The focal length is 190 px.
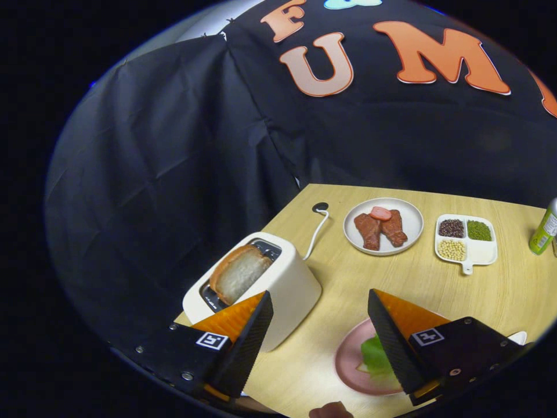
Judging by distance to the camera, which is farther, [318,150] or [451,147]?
[318,150]

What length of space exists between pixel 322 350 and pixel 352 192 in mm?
568

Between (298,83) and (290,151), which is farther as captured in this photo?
(290,151)

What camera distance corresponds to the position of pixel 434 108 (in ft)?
1.120

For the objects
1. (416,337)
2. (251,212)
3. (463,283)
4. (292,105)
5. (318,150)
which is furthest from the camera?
(251,212)

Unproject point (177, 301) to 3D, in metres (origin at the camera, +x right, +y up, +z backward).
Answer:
(-0.538, -0.501, -0.750)

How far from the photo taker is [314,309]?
0.323 meters

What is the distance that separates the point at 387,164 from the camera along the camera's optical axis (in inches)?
24.69

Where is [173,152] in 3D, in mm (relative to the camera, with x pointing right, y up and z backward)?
(-479, 279, -717)

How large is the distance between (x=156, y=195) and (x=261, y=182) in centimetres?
52.7

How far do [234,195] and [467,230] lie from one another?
95.6cm

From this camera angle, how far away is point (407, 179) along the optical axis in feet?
1.947

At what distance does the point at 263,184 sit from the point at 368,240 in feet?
2.286

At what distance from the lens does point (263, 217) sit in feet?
3.341

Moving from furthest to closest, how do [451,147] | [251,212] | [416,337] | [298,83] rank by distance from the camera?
[251,212] > [298,83] > [451,147] > [416,337]

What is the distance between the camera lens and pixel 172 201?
2.464 ft

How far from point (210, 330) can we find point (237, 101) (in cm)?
103.3

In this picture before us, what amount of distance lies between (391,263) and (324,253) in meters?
0.166

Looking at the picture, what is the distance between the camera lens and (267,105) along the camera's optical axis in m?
0.840

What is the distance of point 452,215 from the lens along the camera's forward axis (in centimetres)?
32.8

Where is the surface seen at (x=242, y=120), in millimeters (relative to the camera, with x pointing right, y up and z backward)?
(-206, 507, -861)

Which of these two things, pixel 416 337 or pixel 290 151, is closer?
pixel 416 337

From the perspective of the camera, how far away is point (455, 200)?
1.250 ft
